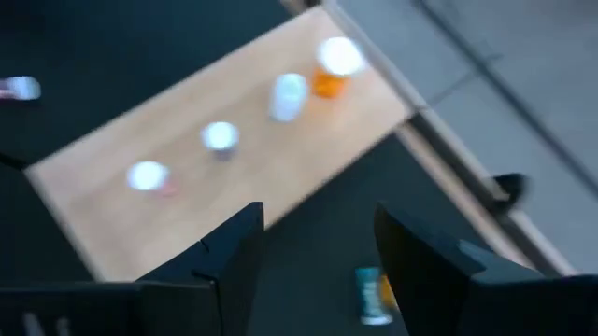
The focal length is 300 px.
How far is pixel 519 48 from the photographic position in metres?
1.637

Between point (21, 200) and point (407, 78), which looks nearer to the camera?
point (21, 200)

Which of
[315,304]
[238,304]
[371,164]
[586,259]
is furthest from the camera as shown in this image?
[586,259]

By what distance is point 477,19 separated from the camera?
1645 millimetres

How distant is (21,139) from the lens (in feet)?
1.173

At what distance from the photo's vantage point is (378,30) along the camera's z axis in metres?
1.533

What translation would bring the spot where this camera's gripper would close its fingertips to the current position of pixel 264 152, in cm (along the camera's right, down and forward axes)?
(-4.8, -3.5, 24.5)

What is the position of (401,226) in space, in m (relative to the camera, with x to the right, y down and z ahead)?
(0.029, 0.017, 0.084)

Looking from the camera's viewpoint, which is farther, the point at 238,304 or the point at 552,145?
the point at 552,145

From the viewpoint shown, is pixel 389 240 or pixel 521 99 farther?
pixel 521 99

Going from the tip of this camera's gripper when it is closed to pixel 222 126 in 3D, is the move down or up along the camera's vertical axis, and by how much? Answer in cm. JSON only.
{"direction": "up", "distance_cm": 5.7}

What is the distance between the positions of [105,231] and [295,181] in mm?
206

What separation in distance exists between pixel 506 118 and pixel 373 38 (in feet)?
2.574

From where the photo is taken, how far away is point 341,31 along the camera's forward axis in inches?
16.15

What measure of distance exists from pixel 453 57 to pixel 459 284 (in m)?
1.791

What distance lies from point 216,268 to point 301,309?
337mm

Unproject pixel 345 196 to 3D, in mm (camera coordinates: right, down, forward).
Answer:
(64, 40, 402)

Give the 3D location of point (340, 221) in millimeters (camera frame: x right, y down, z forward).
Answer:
(57, 72, 394)

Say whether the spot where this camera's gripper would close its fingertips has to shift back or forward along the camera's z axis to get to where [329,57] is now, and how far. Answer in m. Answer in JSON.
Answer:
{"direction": "forward", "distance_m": 0.214}

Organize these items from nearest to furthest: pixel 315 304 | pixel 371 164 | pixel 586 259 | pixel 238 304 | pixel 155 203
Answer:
pixel 238 304 < pixel 155 203 < pixel 315 304 < pixel 371 164 < pixel 586 259

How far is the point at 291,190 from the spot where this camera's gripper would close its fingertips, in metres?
0.240

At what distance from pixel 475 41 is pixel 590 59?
0.699m

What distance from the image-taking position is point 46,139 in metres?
0.362

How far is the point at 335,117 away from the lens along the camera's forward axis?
37.8 cm

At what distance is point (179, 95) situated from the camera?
1.160 feet

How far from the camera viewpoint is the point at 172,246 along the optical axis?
1.036ft

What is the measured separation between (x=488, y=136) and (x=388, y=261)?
5.450 feet
